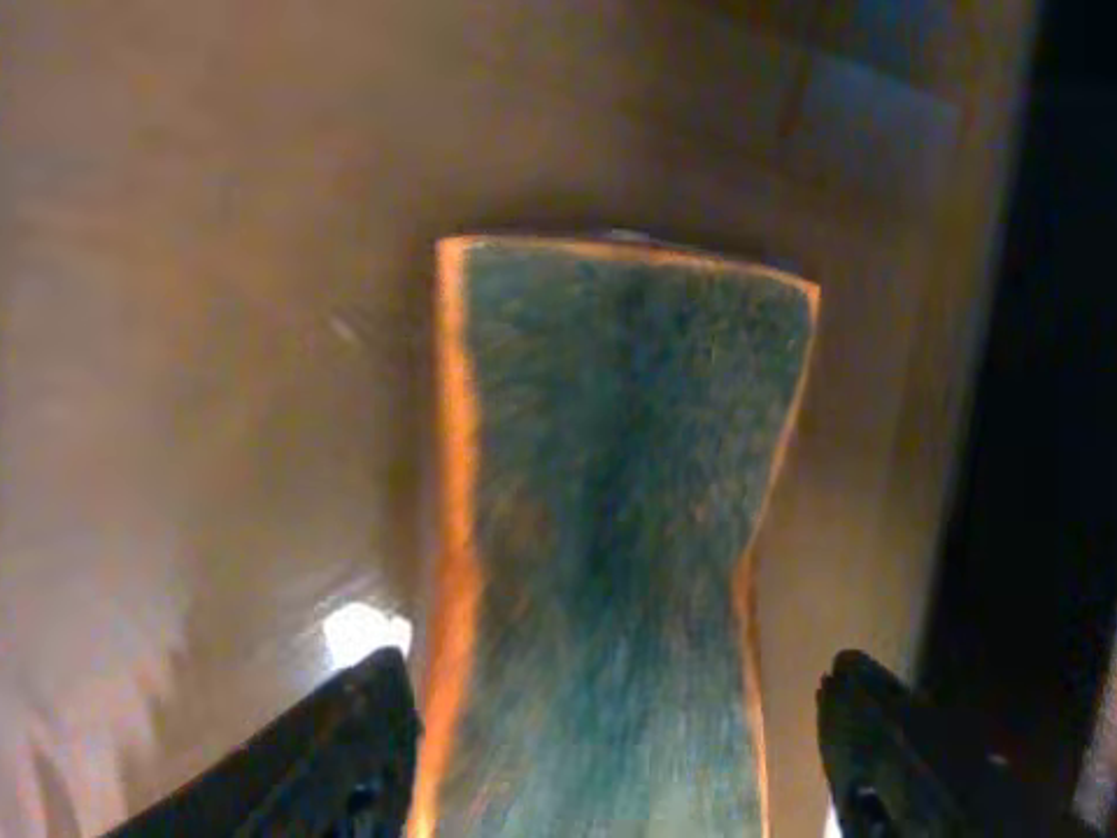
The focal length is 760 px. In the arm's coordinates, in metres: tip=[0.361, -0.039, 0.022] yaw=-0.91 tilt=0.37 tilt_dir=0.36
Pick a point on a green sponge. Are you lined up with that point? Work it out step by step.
Green sponge: pixel (613, 536)
Spot straight below the gripper: (607, 672)
Gap right in the image ≈ 0.001 m
Gap up in the image ≈ 0.019 m
Image right, in the arm's axes = (cos(yaw), sin(yaw)) = (cos(-0.91), sin(-0.91)) = (0.614, -0.790)
Image up, in the arm's axes = (-sin(yaw), cos(yaw)) = (0.790, 0.614)
Move = gap right × image right + gap up × image up = 0.001 × (0.614, -0.790) + 0.019 × (0.790, 0.614) = (0.016, 0.011) m
Goal = tip + move = (0.361, -0.039) + (0.016, 0.011) = (0.377, -0.028) m
Length of the move = √(0.016² + 0.011²) = 0.019 m
Lined up (within 0.02 m)? 0.019 < 0.02, so yes
